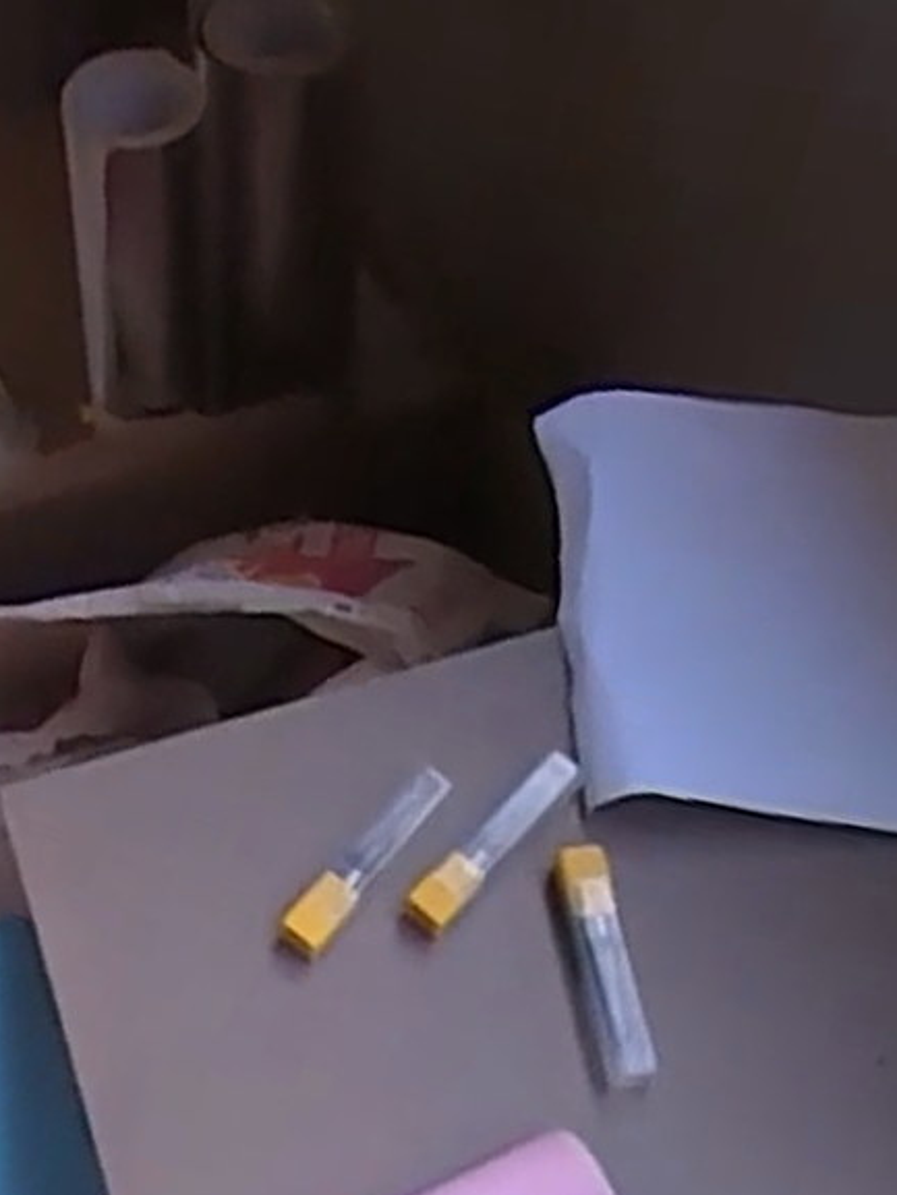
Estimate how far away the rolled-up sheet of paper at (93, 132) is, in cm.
126.3
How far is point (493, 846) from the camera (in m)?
0.62
